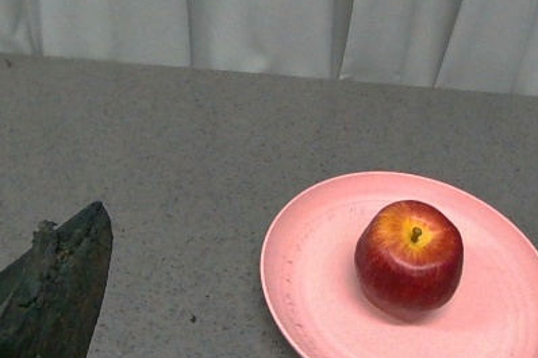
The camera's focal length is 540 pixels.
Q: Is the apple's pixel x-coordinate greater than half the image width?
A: yes
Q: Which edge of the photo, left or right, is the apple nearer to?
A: right
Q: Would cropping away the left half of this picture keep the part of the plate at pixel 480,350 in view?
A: yes
